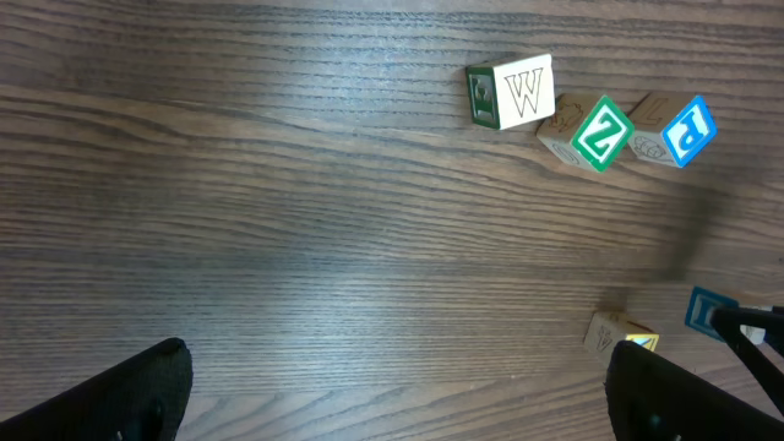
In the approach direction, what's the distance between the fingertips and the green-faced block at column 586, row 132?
Roughly 131 mm ahead of the tips.

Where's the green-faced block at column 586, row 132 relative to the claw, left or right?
Right, as far as I can tell.

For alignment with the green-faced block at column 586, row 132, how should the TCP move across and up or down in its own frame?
It's 99 mm right and 24 mm up in the gripper's frame.

